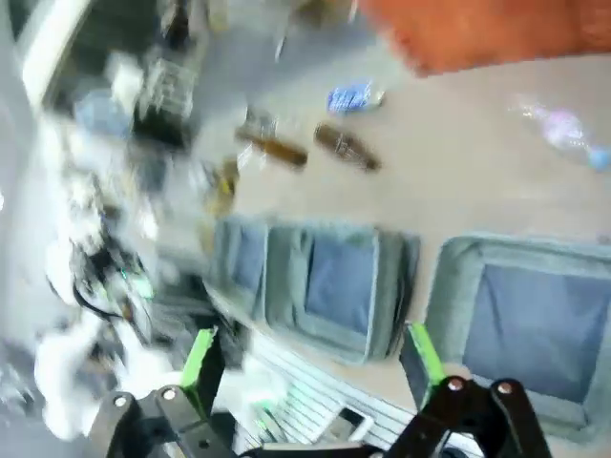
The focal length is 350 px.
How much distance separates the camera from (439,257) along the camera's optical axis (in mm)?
431

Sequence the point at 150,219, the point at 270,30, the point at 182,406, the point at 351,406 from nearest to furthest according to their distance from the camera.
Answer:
1. the point at 182,406
2. the point at 351,406
3. the point at 150,219
4. the point at 270,30

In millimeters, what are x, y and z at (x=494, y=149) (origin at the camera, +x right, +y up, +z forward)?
(297, 136, 473)

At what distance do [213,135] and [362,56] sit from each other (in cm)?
234.3

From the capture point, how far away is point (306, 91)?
2.504 meters

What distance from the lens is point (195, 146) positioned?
14.269 feet

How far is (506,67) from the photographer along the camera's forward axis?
463 millimetres

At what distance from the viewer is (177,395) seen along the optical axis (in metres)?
0.095

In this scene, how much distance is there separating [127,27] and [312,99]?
5259mm

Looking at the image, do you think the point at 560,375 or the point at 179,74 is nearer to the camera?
the point at 560,375

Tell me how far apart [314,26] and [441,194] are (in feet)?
8.543

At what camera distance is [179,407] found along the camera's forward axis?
0.293 feet

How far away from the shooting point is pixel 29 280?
4.597 meters

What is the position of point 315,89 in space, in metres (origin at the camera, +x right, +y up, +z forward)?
(0.077, 1.101, 2.425)

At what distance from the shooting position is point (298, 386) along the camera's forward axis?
0.916 m

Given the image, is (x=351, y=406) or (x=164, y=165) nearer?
(x=351, y=406)

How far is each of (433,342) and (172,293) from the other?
2.410 m

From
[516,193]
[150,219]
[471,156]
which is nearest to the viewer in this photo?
[516,193]

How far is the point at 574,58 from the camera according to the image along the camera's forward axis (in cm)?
36.5

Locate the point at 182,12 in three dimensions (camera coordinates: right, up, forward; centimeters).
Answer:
(-226.8, 412.5, 513.4)

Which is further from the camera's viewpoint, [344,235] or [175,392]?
[344,235]

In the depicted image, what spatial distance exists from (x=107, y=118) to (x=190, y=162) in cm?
128.0

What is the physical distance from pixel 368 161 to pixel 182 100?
542.8 centimetres
